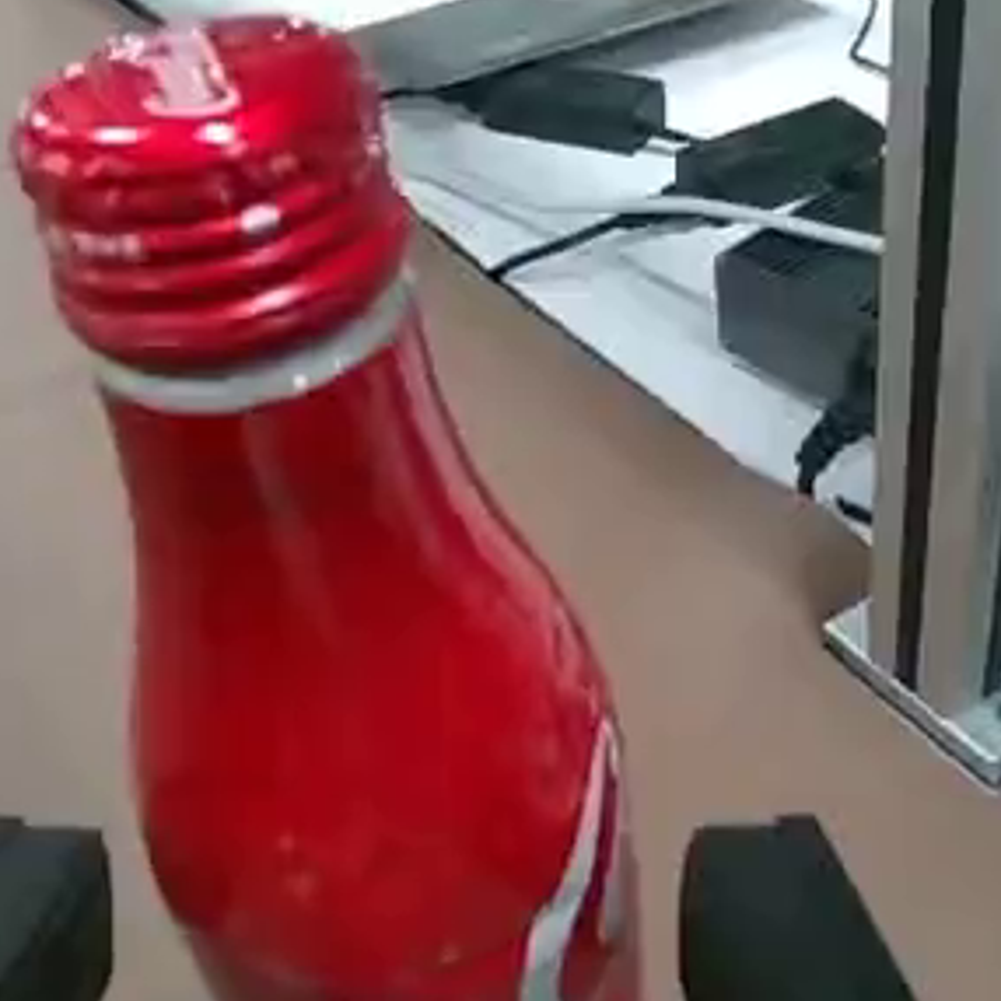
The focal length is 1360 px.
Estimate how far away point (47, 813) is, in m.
0.47
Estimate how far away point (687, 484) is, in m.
0.56
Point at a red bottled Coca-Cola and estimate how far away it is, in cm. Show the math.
Position in the image: (376, 736)
Edges: (136, 689), (565, 608)
Size in the image = sqrt((565 - 136)**2 + (689 - 608)**2) = 437 px
Real size ~ 4.2 cm
Distance from the camera = focal length * real size / size in the image = 1360 * 4.2 / 437 = 13.1 cm
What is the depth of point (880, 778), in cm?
43.8
